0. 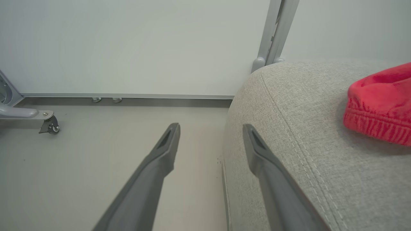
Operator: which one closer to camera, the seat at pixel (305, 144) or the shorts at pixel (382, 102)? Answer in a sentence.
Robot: Between the seat at pixel (305, 144) and the shorts at pixel (382, 102), the one that comes first in depth is the shorts.
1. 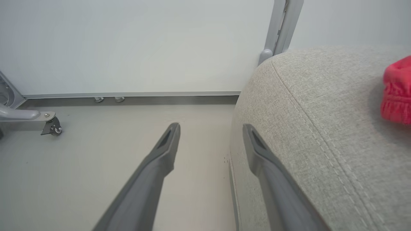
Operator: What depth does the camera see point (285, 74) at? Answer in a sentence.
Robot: Relative to the camera, point (285, 74) sits at a depth of 19.9 centimeters.
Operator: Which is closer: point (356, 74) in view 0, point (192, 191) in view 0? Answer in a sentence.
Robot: Depth-wise, of point (356, 74) in view 0 and point (192, 191) in view 0, the nearer is point (356, 74) in view 0.
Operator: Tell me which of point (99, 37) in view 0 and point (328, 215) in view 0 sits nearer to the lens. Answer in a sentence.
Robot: In the comparison between point (99, 37) in view 0 and point (328, 215) in view 0, the closer to the camera is point (328, 215) in view 0.
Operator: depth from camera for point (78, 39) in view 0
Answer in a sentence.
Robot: Seen from the camera, point (78, 39) in view 0 lies at a depth of 47.9 centimeters.
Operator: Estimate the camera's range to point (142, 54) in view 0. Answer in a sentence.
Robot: Point (142, 54) in view 0 sits 51.7 centimeters from the camera.
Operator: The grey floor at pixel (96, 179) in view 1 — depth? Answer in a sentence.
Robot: The camera sees the grey floor at pixel (96, 179) in view 1 at a depth of 43.7 centimeters.
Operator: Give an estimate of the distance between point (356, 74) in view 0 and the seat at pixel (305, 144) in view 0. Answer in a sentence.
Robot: A straight line from point (356, 74) in view 0 to the seat at pixel (305, 144) in view 0 would be 14.5 centimeters long.
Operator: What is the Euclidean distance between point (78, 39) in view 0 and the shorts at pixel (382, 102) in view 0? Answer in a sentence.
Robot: Measured in 3D, the distance from point (78, 39) in view 0 to the shorts at pixel (382, 102) in view 0 is 68.3 centimeters.
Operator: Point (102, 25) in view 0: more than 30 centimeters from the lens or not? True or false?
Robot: True.
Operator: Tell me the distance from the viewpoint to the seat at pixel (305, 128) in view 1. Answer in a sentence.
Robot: The seat at pixel (305, 128) in view 1 has a depth from the camera of 14.2 centimeters.
